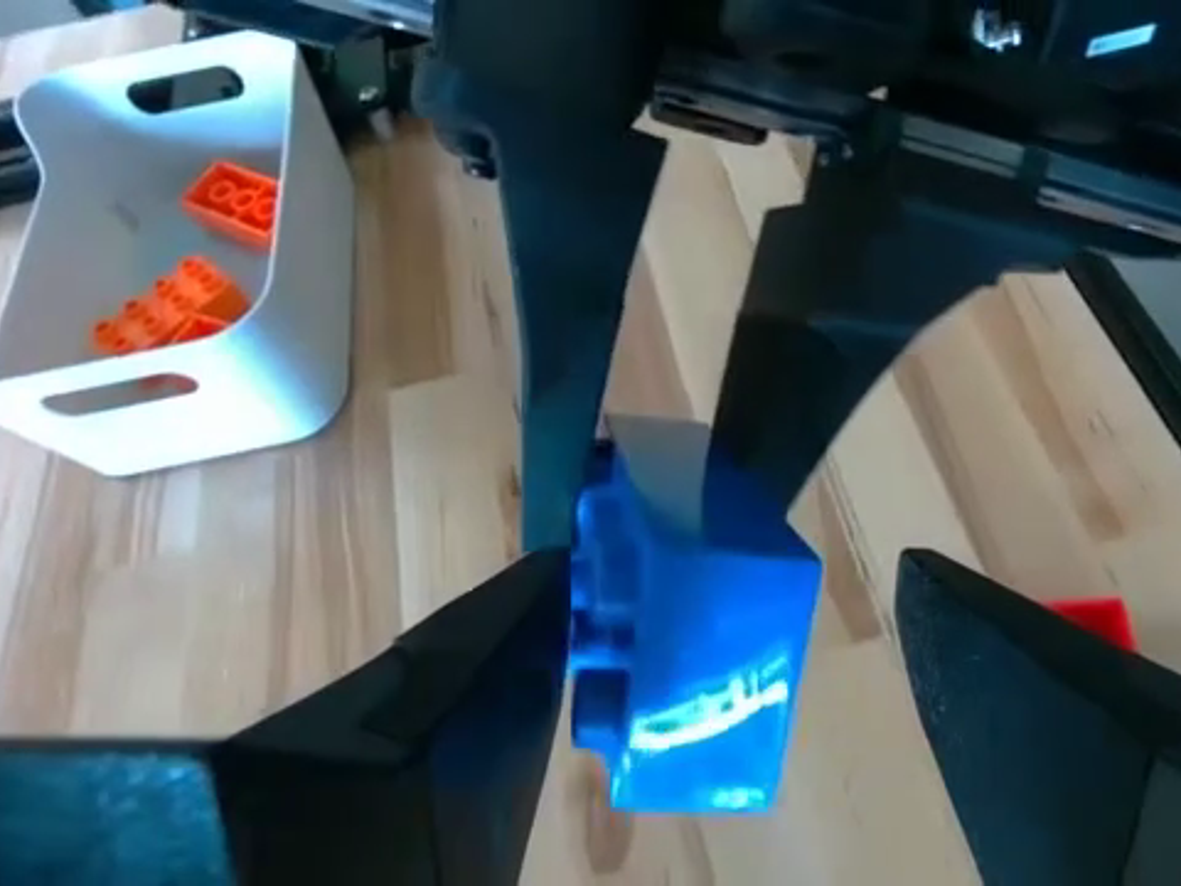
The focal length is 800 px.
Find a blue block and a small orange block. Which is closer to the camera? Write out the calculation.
Blue block: pixel (695, 564), depth ≈ 10.2 cm
Small orange block: pixel (230, 198), depth ≈ 41.6 cm
Depths: 10.2 < 41.6
Answer: blue block
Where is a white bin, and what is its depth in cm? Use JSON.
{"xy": [109, 237], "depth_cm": 40.2}
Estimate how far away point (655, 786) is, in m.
0.11
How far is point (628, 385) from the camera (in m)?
0.35
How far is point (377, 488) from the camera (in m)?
0.34
